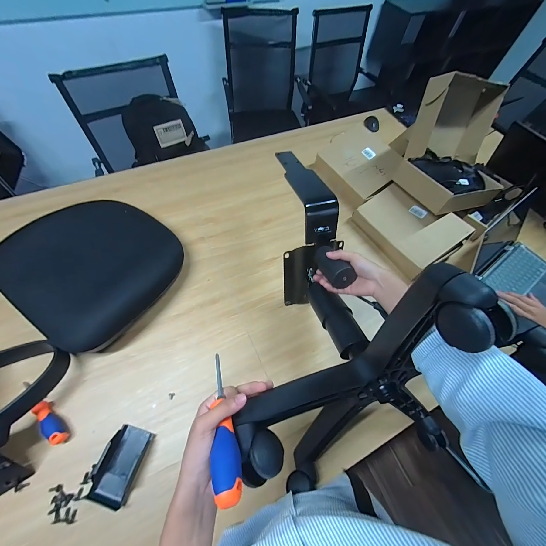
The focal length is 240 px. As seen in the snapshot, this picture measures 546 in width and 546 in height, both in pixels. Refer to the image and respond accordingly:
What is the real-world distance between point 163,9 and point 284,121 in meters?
1.027

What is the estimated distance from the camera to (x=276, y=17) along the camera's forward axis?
1.514 meters

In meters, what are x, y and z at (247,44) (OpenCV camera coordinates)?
(-0.174, -1.528, 1.612)

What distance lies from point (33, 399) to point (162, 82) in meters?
1.318

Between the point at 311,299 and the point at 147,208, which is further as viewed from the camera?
the point at 147,208

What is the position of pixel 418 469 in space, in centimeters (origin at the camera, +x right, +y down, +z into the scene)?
(72.0, 97.6, 119.4)

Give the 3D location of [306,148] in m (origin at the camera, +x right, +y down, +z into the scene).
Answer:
(0.146, -0.538, 1.045)

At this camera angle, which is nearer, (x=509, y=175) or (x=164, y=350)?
(x=164, y=350)

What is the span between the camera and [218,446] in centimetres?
27.6

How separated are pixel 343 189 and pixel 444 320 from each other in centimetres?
78.4

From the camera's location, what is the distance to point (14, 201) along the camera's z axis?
992 millimetres

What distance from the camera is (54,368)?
568mm

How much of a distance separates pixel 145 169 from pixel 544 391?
1162 mm

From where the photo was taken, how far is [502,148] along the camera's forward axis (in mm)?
978

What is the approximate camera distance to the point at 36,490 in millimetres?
505

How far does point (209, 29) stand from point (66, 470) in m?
2.330

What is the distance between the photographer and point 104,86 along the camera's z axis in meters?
1.062

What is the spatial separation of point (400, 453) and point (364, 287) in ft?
4.109

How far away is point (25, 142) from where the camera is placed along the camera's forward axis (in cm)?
155.9

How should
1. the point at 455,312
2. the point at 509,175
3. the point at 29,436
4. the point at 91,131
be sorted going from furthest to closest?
the point at 91,131 > the point at 509,175 > the point at 29,436 > the point at 455,312

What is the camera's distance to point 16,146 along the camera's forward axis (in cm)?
153.3

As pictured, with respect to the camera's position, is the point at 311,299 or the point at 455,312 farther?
the point at 311,299

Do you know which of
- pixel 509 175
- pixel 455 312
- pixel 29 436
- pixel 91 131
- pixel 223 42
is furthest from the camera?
pixel 223 42
